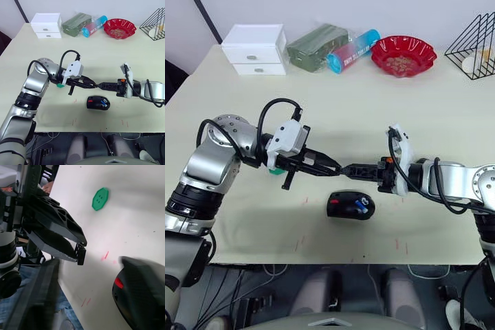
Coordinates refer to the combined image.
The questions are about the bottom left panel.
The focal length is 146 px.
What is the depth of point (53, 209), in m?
0.121
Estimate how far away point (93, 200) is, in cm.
30.4
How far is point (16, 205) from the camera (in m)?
0.131
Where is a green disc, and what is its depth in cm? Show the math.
Pixel: (99, 199)
Edges: (94, 209), (107, 188)
Apparent size = √((107 − 94)² + (209 − 188)²) = 25 px
Real size ≈ 4.6 cm
Depth = focal length × real size ÷ apparent size = 146 × 4.6 ÷ 25 = 26.9 cm
